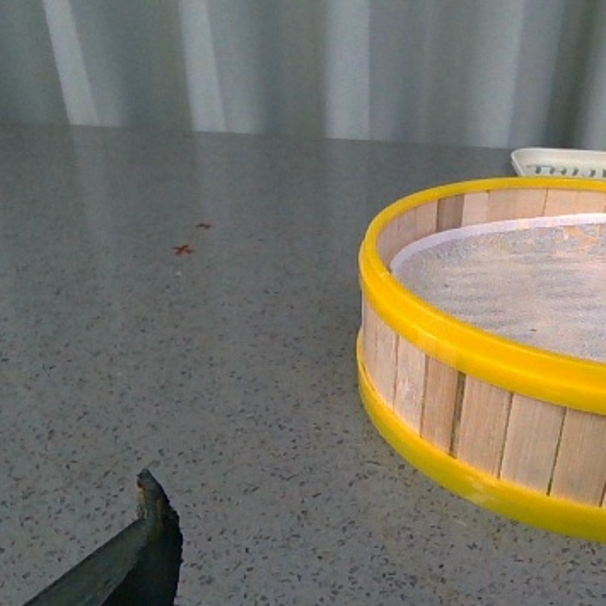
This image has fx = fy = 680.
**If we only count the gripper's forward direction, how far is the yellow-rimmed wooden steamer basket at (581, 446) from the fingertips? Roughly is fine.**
Approx. 4 in.

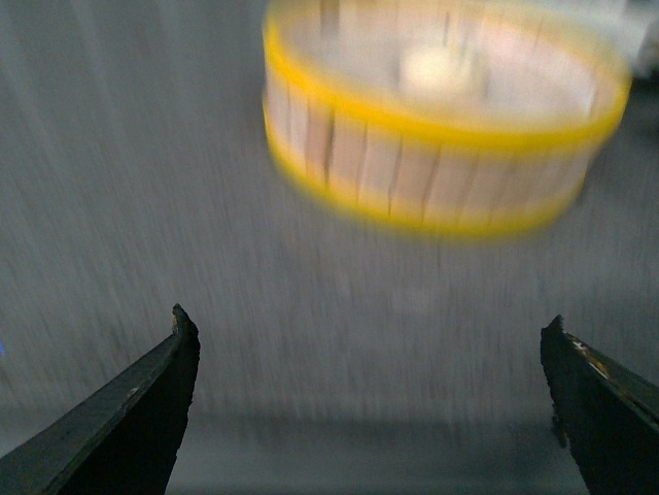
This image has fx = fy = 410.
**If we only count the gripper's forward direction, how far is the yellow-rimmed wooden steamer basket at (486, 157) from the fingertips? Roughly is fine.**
Approx. 4 in.

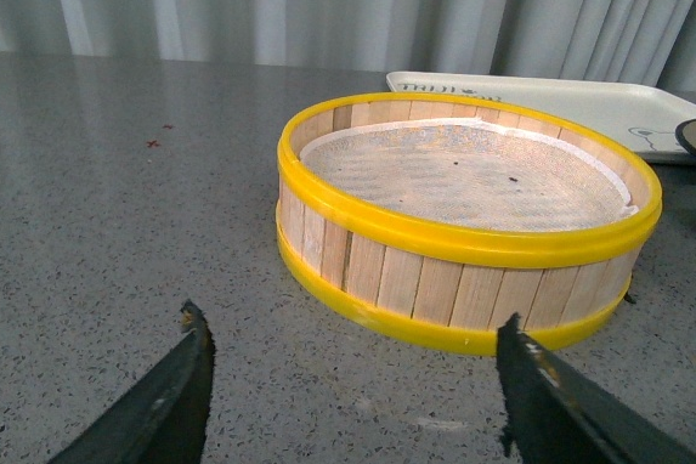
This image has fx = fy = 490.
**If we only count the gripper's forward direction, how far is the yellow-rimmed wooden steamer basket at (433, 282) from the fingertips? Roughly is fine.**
Approx. 4 in.

